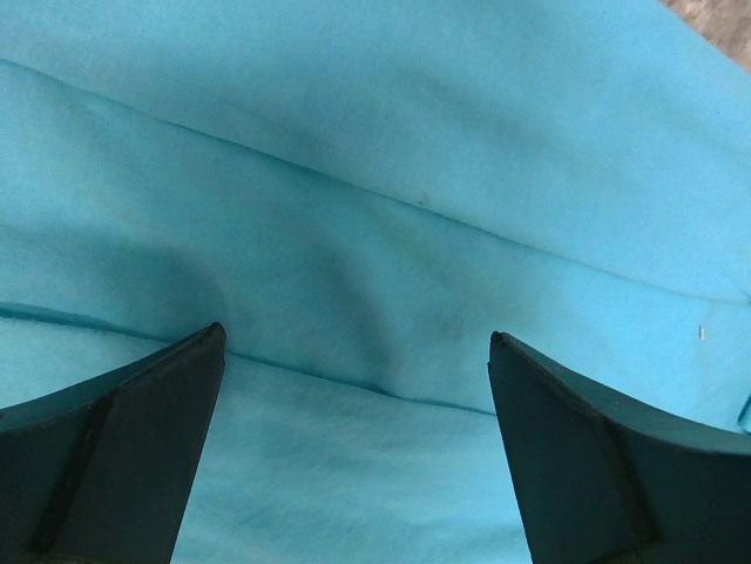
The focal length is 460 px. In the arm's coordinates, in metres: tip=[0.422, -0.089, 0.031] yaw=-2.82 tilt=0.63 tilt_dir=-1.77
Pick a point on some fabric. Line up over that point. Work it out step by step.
Fabric: at (366, 185)
Going straight down, the gripper lands at: (341, 320)
Offset right in the picture ≈ 0.009 m
Offset up in the picture ≈ 0.048 m
Picture right, in the arm's axes = (cos(yaw), sin(yaw)) = (cos(-2.82), sin(-2.82)) = (-0.949, -0.316)
Picture up, in the arm's axes = (-sin(yaw), cos(yaw)) = (0.316, -0.949)
Move = offset right × picture right + offset up × picture up = 0.009 × (-0.949, -0.316) + 0.048 × (0.316, -0.949) = (0.007, -0.048) m
New position = tip + move = (0.422, -0.089) + (0.007, -0.048) = (0.429, -0.137) m
Distance to move = √(0.007² + (-0.048)²) = 0.049 m
Lined up before the move (within 0.02 m)? 0.049 ≥ 0.02, so no
